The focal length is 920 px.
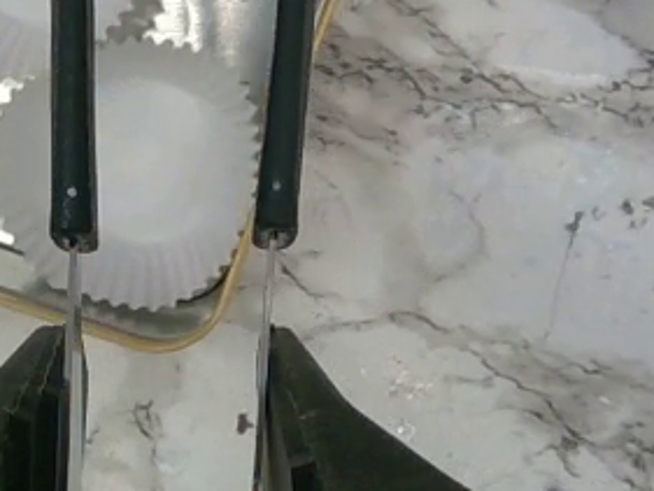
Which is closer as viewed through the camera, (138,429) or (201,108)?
(201,108)

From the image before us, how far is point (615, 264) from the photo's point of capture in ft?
0.974

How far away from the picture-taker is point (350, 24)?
0.277m

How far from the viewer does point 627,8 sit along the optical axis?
28.1 centimetres

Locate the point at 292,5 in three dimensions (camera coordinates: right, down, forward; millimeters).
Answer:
(-5, -33, 126)

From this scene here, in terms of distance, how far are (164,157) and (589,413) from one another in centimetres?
15.9

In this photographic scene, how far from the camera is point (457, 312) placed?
29.7cm

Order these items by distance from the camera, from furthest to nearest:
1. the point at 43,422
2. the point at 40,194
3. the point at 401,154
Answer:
the point at 401,154 → the point at 40,194 → the point at 43,422

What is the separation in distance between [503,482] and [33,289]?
16.5cm

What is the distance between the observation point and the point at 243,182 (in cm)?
25.5

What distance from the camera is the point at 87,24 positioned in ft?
0.398

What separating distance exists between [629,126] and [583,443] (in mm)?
102

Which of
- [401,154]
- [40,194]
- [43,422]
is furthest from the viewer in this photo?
[401,154]

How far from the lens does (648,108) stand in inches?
11.33

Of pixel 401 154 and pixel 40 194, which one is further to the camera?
pixel 401 154

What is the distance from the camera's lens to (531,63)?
28.3 cm

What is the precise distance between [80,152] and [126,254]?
0.157 metres

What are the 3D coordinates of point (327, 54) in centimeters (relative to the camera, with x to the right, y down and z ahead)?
(-0.1, -5.8, 27.9)

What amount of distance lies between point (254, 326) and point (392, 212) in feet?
0.186

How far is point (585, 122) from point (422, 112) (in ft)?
0.161

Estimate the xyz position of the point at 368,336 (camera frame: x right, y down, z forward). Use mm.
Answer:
(13, 29, 297)

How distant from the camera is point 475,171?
0.289 m
